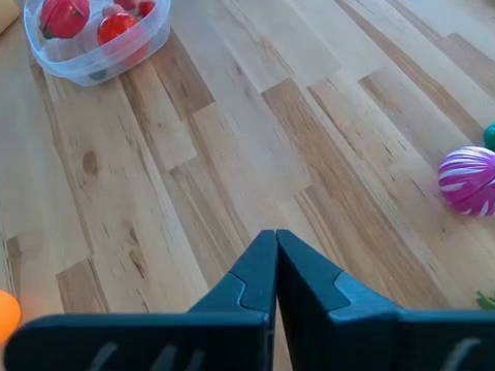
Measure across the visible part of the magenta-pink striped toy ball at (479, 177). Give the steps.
Physical size ≈ 5.2 cm
Edge pixels: (479, 147), (479, 215)
Size in pixels = 215 − 147 = 68 px
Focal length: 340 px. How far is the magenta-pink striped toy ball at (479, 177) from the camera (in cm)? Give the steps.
Depth = focal length × physical size / size in pixels = 340 × 5.2 / 68 = 26.0 cm
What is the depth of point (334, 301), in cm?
6.2
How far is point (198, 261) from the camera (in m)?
0.30
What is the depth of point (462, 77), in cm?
31.8
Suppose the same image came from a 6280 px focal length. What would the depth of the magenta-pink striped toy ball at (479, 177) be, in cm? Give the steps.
Depth = focal length × physical size / size in pixels = 6280 × 5.2 / 68 = 480.2 cm
